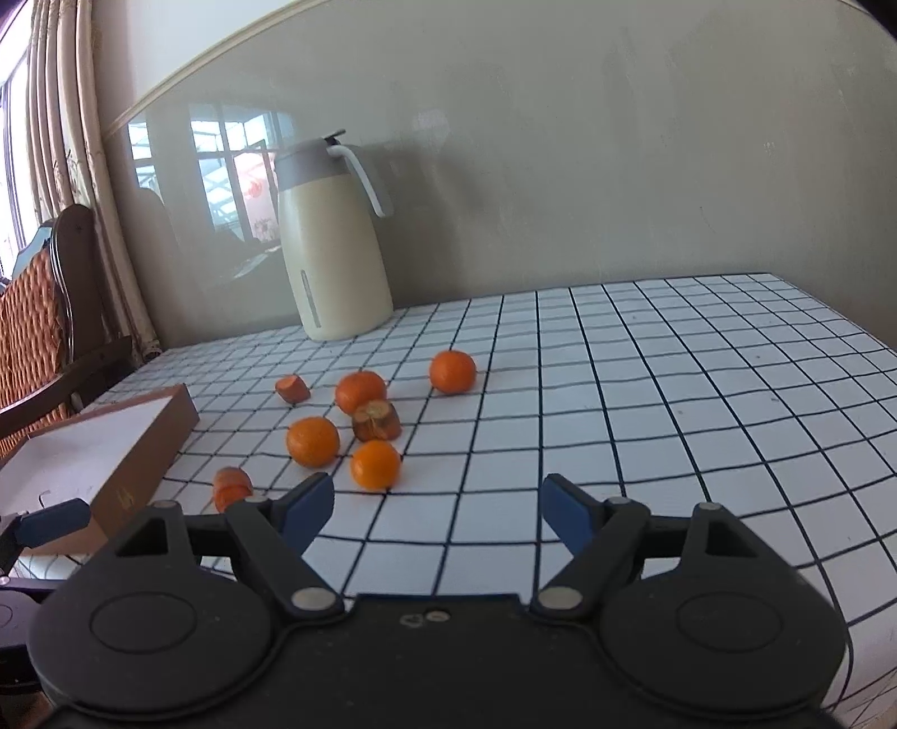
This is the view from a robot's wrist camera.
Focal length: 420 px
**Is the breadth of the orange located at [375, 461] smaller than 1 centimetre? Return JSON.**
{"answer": false}

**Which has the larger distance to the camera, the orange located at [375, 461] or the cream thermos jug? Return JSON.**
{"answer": "cream thermos jug"}

